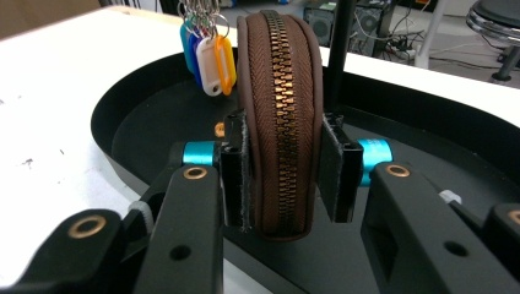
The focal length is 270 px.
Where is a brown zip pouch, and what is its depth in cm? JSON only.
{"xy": [280, 79], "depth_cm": 9.3}
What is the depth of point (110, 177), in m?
0.180
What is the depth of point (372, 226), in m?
0.081
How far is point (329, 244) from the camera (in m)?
0.137
